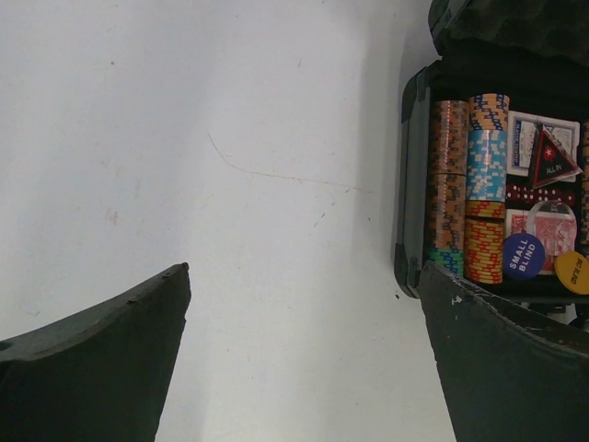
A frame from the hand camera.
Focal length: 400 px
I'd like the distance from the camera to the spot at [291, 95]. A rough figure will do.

0.37 m

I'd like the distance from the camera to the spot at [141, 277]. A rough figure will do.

0.33 m

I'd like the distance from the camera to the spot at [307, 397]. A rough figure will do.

0.36 m

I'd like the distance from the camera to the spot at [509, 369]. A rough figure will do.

0.08 m

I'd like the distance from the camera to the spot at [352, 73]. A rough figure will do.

0.38 m

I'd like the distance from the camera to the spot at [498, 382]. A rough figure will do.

0.09 m

